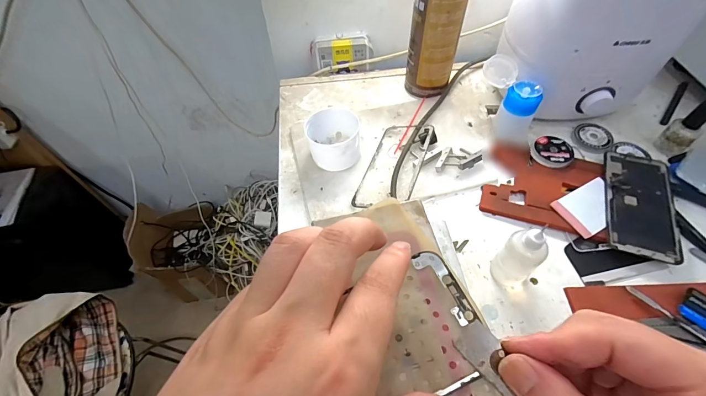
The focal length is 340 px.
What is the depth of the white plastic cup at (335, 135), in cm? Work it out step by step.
Endpoints: (332, 107), (332, 171)
True span: about 8.2 cm
Span in the image = 171 - 107 = 64 px
Depth = focal length * true span / span in the image = 340 * 8.2 / 64 = 43.6 cm
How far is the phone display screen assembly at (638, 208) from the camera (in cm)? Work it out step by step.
Endpoints: (608, 152), (681, 263)
True span: about 15.1 cm
Span in the image = sqrt((681 - 608)^2 + (263 - 152)^2) = 133 px
Depth = focal length * true span / span in the image = 340 * 15.1 / 133 = 38.6 cm
